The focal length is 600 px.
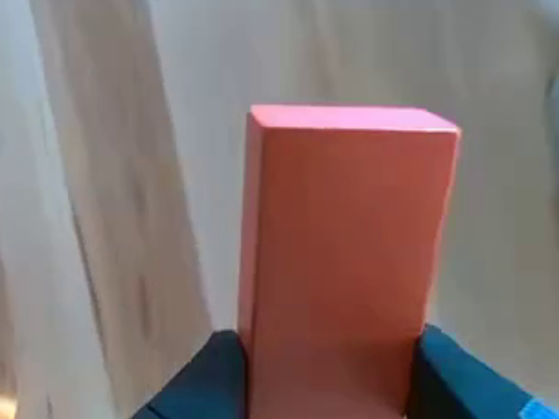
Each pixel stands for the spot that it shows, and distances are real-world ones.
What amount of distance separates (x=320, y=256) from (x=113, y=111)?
16.8 centimetres

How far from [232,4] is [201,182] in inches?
3.00

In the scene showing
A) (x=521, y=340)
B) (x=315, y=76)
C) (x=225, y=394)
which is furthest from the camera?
(x=521, y=340)

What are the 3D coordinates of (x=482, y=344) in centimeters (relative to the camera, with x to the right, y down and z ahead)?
(9.6, 6.4, 28.1)

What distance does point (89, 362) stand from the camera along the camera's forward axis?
0.218 metres

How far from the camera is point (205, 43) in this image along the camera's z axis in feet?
0.813

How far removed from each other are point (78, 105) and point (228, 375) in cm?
17.1

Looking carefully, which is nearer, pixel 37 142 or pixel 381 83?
pixel 37 142

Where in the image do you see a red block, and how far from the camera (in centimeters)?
(346, 271), 8.7 centimeters

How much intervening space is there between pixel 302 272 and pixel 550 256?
0.252 meters

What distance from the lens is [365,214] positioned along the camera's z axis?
8.5 centimetres

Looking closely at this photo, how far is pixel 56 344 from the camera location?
0.705ft

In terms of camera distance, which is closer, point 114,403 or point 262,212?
point 262,212

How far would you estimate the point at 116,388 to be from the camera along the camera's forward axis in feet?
0.724

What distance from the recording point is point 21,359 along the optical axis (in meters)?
0.210

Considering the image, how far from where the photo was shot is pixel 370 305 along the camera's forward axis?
89mm

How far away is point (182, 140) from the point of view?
240mm

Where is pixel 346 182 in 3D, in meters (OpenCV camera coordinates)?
(0.009, -0.004, 0.083)
